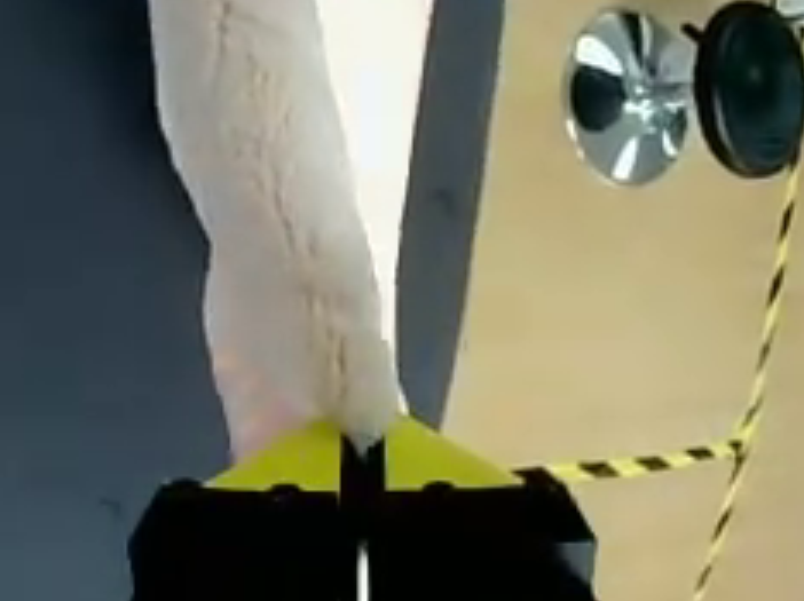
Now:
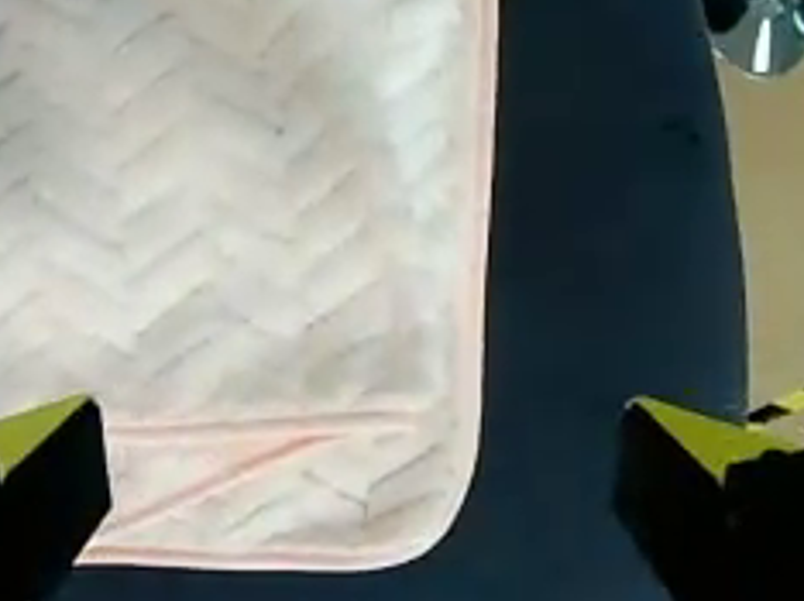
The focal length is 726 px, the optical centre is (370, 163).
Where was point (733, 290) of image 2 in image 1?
[451, 314]
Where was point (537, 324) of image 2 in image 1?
hidden
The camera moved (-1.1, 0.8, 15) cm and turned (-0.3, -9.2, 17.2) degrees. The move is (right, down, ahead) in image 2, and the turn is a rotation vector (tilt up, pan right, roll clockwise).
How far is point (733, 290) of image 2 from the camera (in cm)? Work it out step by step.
In image 1: (451, 314)
Lens distortion: too large to triangulate
Estimated depth ≈ 28.0 cm
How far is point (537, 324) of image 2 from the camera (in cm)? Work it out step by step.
In image 1: hidden, so can't triangulate
Estimated depth ≈ 25.8 cm
